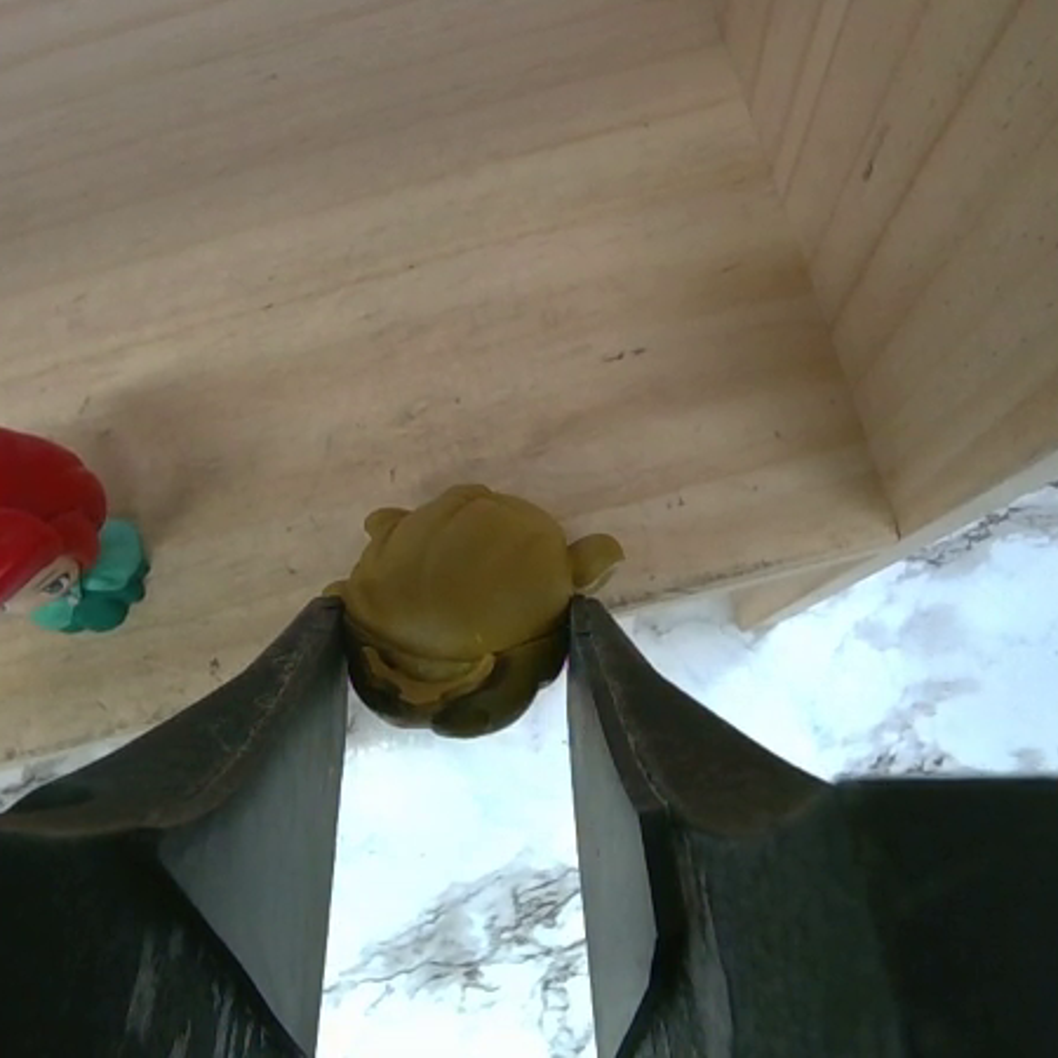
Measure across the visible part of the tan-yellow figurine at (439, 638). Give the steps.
Actual size ≈ 3.8 cm
Opposite edges: (393, 723), (516, 499)
Apparent size = √((516 - 393)² + (723 - 499)²) = 256 px
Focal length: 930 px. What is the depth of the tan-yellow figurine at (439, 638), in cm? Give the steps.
Distance = focal length · actual size / apparent size = 930 · 3.8 / 256 = 13.8 cm
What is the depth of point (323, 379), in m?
0.197
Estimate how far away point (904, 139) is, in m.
0.135
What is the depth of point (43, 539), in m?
0.150
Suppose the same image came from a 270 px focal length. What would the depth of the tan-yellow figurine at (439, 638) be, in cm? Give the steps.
Distance = focal length · actual size / apparent size = 270 · 3.8 / 256 = 4.0 cm
